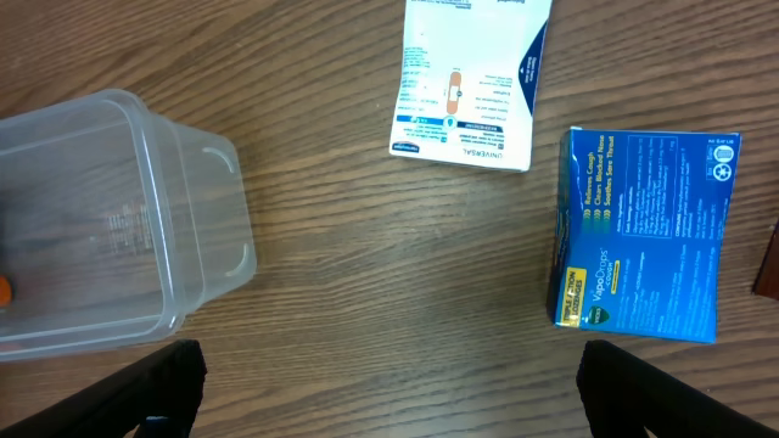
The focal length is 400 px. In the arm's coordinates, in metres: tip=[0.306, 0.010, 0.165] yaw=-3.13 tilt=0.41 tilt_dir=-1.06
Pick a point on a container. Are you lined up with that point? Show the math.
Container: pixel (128, 242)
Where the gripper would land: (440, 252)
Gap right in the picture ≈ -0.257 m
Gap up in the picture ≈ -0.003 m
Picture right, in the arm's axes = (cos(yaw), sin(yaw)) = (cos(-3.13), sin(-3.13)) = (-1.000, -0.012)
Picture up, in the arm's axes = (-sin(yaw), cos(yaw)) = (0.012, -1.000)
Move = gap right × picture right + gap up × picture up = -0.257 × (-1.000, -0.012) + (-0.003) × (0.012, -1.000) = (0.257, 0.006) m
Target = tip + move = (0.306, 0.010) + (0.257, 0.006) = (0.563, 0.016) m
Length of the move = √(0.257² + 0.006²) = 0.257 m
Lined up (within 0.02 m)? 0.257 ≥ 0.02, so no
